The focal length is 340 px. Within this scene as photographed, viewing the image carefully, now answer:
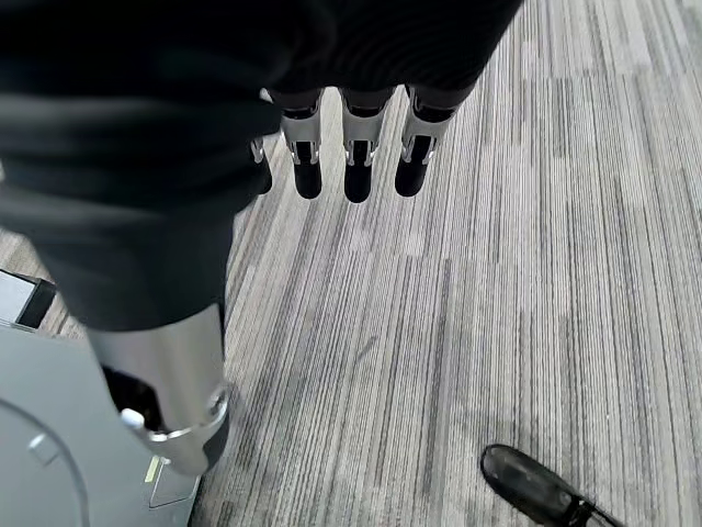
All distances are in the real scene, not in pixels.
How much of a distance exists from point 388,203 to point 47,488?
2.114 ft

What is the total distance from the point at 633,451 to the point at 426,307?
32.9 centimetres

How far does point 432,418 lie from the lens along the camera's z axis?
20.68 inches

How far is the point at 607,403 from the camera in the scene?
0.485 meters

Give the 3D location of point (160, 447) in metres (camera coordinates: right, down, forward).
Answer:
(-0.046, 0.044, 0.092)

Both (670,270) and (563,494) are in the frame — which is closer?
(563,494)

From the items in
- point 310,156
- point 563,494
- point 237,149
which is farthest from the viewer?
point 563,494

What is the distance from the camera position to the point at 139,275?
0.063 m

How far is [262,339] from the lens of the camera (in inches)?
25.26

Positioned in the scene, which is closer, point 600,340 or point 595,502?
point 595,502

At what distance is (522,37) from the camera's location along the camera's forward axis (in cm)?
81.9

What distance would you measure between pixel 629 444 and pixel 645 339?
0.497ft

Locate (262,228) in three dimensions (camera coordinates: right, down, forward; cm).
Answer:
(-15.6, -11.2, 75.9)

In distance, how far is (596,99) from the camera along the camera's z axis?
0.703 m

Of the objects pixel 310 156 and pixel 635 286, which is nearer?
pixel 310 156

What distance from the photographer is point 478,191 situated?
67.6cm

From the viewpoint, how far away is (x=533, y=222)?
2.046ft

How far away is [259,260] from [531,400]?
0.539 meters

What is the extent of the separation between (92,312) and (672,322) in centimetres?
70.0

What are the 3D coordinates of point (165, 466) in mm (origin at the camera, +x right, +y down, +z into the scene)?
(-223, 246, 462)

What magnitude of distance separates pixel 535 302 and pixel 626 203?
0.804ft

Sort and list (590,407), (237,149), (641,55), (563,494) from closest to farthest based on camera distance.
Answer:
(237,149)
(563,494)
(590,407)
(641,55)

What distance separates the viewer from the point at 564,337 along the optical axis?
1.750 ft
